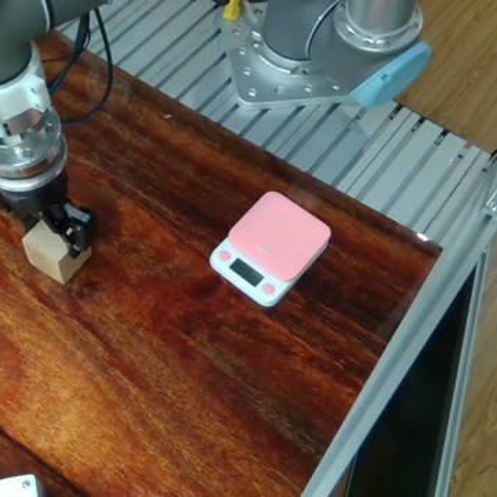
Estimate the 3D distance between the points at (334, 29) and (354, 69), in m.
0.06
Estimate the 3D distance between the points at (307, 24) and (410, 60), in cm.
15.8
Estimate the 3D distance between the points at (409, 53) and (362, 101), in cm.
8.7
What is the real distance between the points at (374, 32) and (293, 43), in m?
0.17
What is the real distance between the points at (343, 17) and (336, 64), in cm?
6.9
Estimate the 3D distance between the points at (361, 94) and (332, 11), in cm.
12.3
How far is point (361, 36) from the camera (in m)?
0.82
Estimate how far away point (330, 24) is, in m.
0.89
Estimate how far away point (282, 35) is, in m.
0.96
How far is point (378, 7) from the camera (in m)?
0.77
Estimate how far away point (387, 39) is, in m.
0.81
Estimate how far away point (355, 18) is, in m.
0.81
